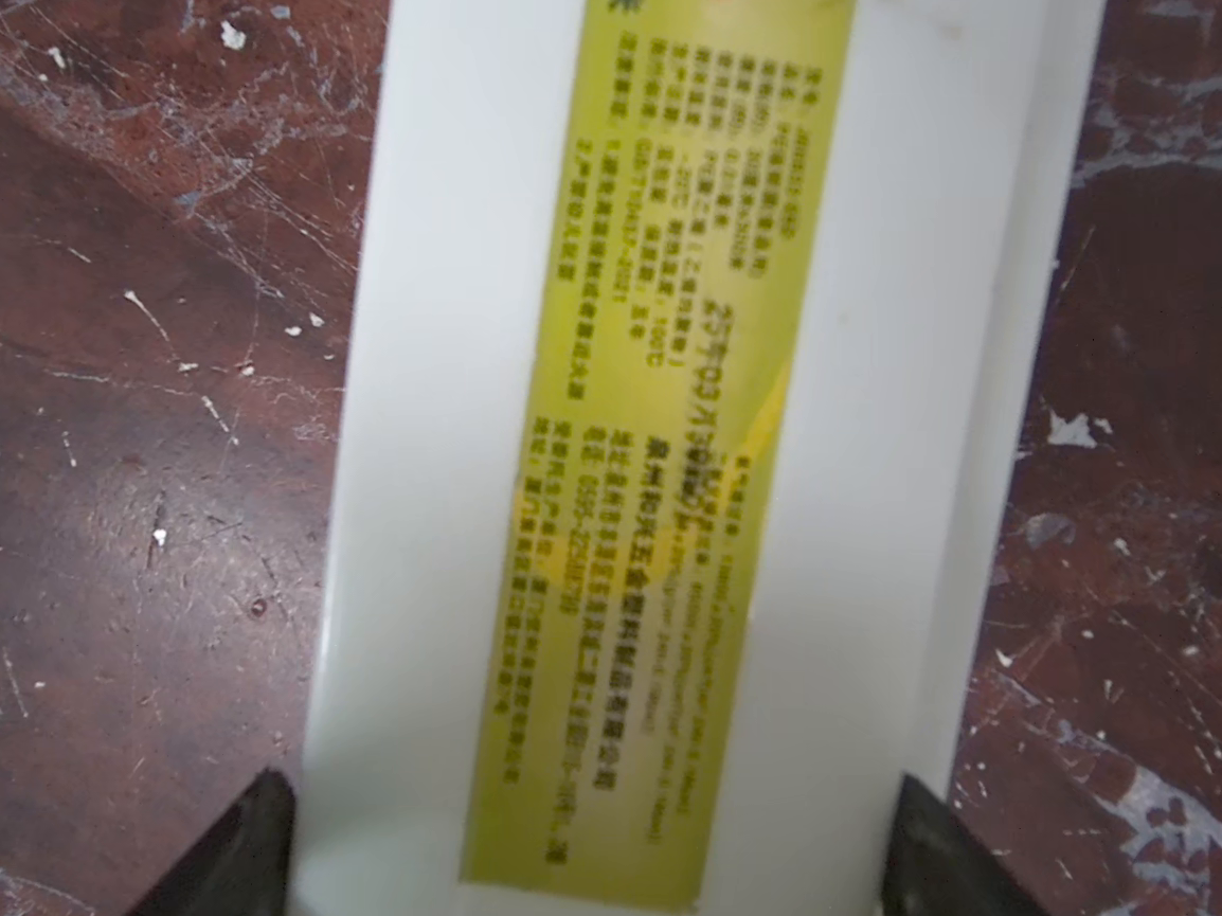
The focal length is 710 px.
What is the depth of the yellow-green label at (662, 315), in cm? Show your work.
Actual span ≈ 2.9 cm
Edges: (546, 297), (795, 336)
Span in the image = √((795 − 546)² + (336 − 297)²) = 252 px
Depth = focal length × actual span / span in the image = 710 × 2.9 / 252 = 8.2 cm
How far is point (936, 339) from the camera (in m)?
0.083
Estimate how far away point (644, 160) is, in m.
0.080
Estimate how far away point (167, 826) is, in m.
0.186
